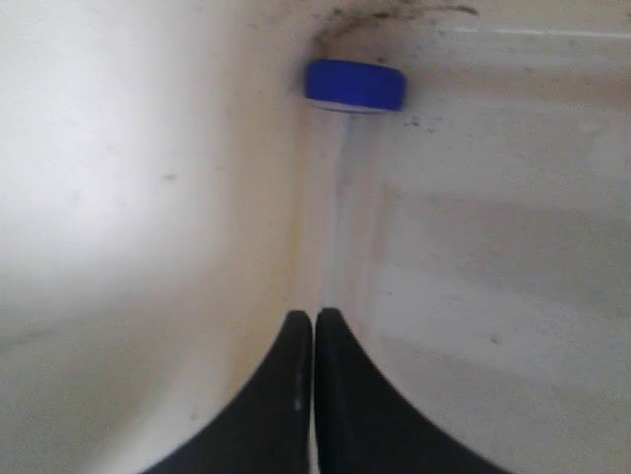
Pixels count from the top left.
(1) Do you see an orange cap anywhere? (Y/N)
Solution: N
